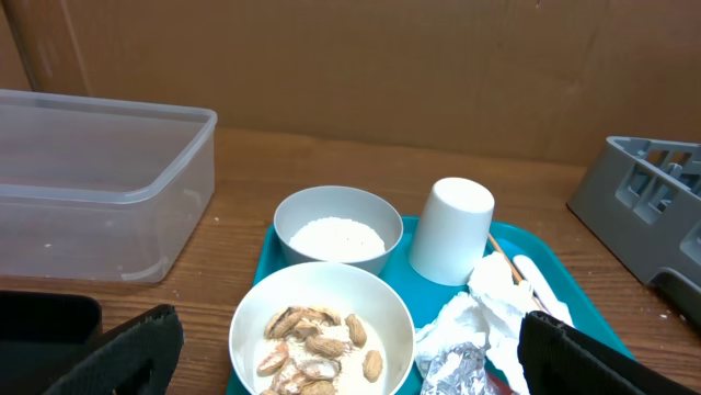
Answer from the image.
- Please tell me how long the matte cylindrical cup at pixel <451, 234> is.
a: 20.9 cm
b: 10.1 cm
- b
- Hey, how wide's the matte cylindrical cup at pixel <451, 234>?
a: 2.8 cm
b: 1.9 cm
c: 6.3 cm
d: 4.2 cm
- c
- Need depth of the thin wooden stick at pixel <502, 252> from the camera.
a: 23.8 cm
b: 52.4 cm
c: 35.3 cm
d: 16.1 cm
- c
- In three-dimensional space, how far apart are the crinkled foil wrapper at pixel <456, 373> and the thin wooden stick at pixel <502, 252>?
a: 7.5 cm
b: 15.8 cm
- b
